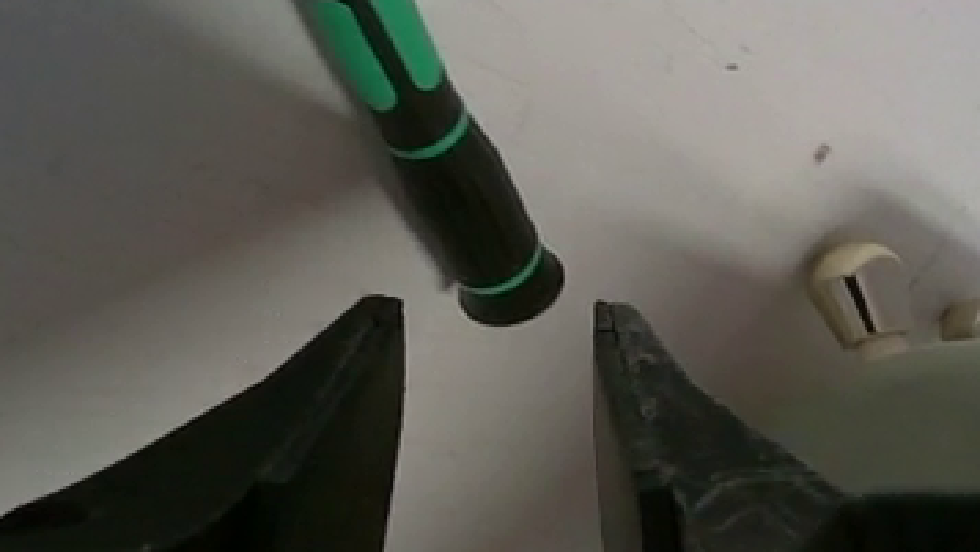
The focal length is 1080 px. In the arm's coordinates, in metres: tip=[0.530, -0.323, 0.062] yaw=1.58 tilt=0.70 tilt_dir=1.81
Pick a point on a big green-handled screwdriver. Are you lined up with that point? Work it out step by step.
Big green-handled screwdriver: at (459, 190)
Where the gripper would land if it went straight down: (353, 183)
Offset right in the picture ≈ 0.012 m
Offset up in the picture ≈ 0.001 m
Picture right, in the arm's axes = (cos(yaw), sin(yaw)) = (cos(1.58), sin(1.58)) = (-0.009, 1.000)
Picture up, in the arm's axes = (-sin(yaw), cos(yaw)) = (-1.000, -0.009)
Move = offset right × picture right + offset up × picture up = 0.012 × (-0.009, 1.000) + 0.001 × (-1.000, -0.009) = (-0.001, 0.012) m
New position = tip + move = (0.530, -0.323) + (-0.001, 0.012) = (0.529, -0.311) m
Length of the move = √((-0.001)² + 0.012²) = 0.012 m
Lined up (within 0.02 m)? 0.012 < 0.02, so yes
